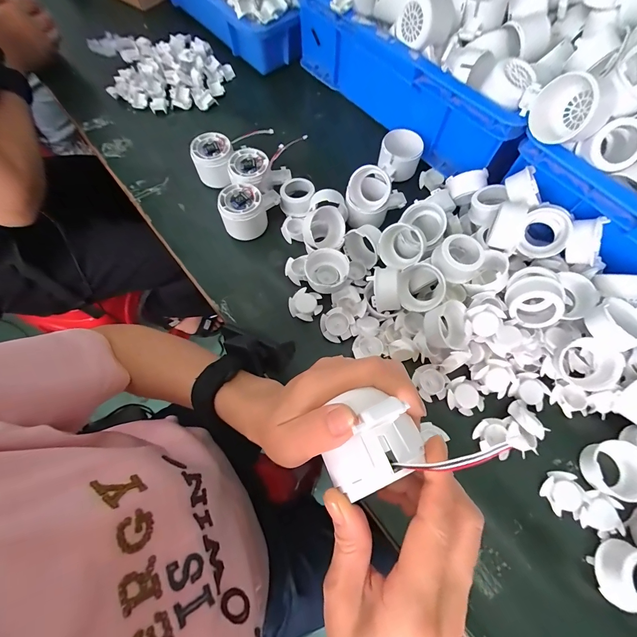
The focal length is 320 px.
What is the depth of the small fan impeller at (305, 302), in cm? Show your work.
Endpoints: (305, 287), (305, 321)
Real size: about 4.3 cm
Size in pixels = 321 - 287 = 34 px
Depth = focal length * real size / size in pixels = 320 * 4.3 / 34 = 40.5 cm
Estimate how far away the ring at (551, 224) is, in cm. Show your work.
Endpoints: (520, 230), (571, 230)
Real size: about 6.0 cm
Size in pixels = 571 - 520 = 51 px
Depth = focal length * real size / size in pixels = 320 * 6.0 / 51 = 37.6 cm
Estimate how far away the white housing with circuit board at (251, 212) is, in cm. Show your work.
Endpoints: (217, 203), (278, 203)
Real size: about 8.3 cm
Size in pixels = 278 - 217 = 61 px
Depth = focal length * real size / size in pixels = 320 * 8.3 / 61 = 43.5 cm
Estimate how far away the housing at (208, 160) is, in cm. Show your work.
Endpoints: (211, 131), (211, 188)
Real size: about 8.2 cm
Size in pixels = 188 - 131 = 57 px
Depth = focal length * real size / size in pixels = 320 * 8.2 / 57 = 46.0 cm
